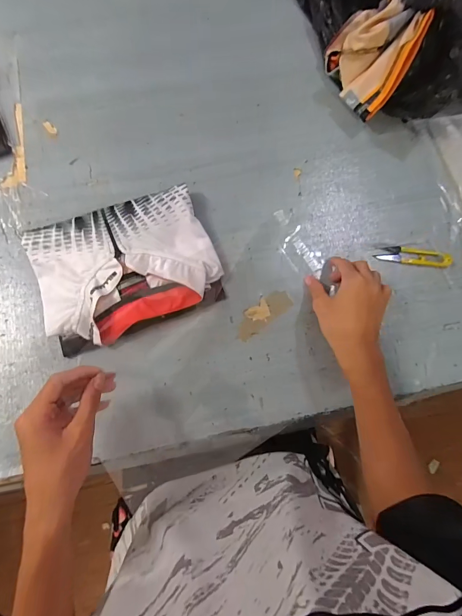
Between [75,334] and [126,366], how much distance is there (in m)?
0.075

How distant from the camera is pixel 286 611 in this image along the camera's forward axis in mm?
206

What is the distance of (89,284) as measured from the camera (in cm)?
43.5

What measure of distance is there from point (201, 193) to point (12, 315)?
0.313 m

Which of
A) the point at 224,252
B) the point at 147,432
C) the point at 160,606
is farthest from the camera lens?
the point at 224,252

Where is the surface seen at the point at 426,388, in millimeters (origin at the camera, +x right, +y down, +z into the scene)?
(256, 105, 442)

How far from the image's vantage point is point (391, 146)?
0.542 m

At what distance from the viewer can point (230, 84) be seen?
1.815 feet

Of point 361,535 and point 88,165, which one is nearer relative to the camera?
point 361,535

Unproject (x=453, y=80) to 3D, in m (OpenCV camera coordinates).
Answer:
(0.328, -0.336, 0.489)

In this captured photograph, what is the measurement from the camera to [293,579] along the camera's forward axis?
0.228 m

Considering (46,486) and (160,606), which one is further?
(46,486)

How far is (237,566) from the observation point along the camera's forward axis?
0.261 meters

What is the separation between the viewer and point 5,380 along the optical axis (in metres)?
0.429

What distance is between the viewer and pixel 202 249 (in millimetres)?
457

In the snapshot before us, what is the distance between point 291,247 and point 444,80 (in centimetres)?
34.6

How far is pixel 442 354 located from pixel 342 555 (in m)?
0.302

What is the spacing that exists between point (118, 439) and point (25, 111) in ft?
1.727

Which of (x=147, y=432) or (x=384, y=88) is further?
(x=384, y=88)

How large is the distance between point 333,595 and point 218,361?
0.870ft

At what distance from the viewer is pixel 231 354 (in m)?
0.447

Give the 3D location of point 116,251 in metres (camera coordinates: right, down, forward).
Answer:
(-0.152, -0.076, 0.444)

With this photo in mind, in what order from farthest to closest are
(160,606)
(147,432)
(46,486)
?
(147,432) > (46,486) > (160,606)
